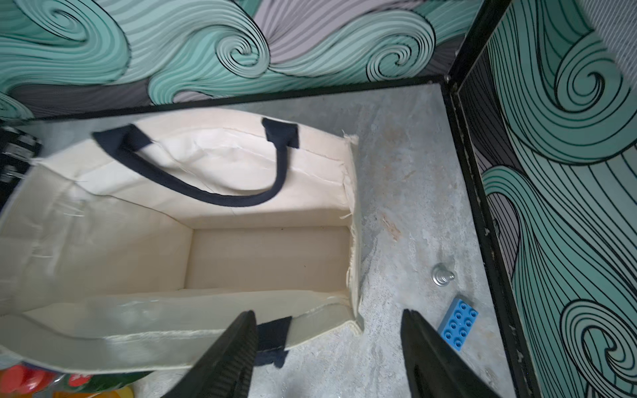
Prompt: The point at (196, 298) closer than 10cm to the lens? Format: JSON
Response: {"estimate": false}

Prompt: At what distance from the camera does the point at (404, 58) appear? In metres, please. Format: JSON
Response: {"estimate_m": 0.500}

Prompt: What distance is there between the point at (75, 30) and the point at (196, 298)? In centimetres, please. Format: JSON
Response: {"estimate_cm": 56.7}

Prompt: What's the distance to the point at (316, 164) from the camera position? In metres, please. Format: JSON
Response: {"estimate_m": 0.228}

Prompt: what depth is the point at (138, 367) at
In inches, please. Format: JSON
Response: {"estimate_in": 6.5}

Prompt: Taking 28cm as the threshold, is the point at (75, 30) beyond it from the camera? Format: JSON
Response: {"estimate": true}

